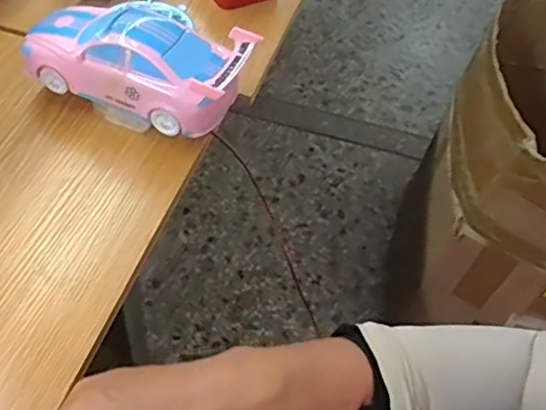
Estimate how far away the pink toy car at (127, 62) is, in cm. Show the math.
Edges: (26, 35), (238, 92)
Actual size ≈ 18.9 cm
Apparent size = sqrt((238 - 26)^2 + (92 - 35)^2) = 220 px
Focal length ≈ 590 px
Distance from the camera = focal length * actual size / apparent size = 590 * 18.9 / 220 = 50.7 cm
